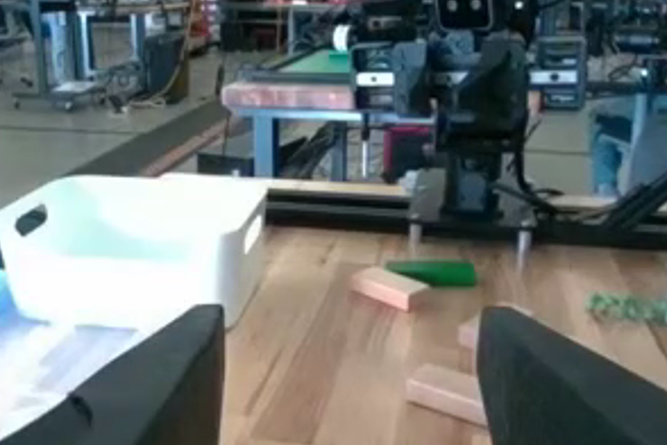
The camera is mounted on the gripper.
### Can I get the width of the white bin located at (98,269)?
I'd estimate 20.4 cm.

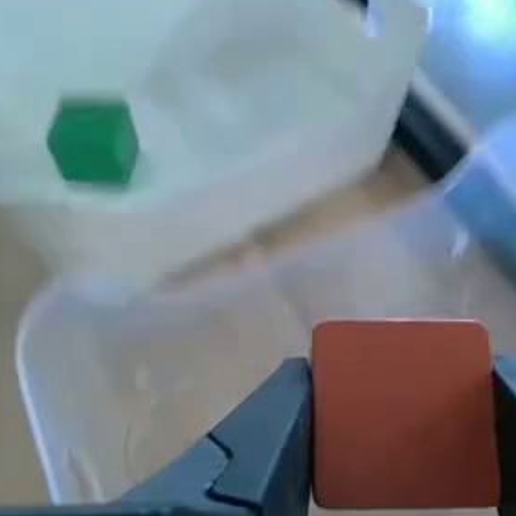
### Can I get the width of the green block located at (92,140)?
I'd estimate 4.0 cm.

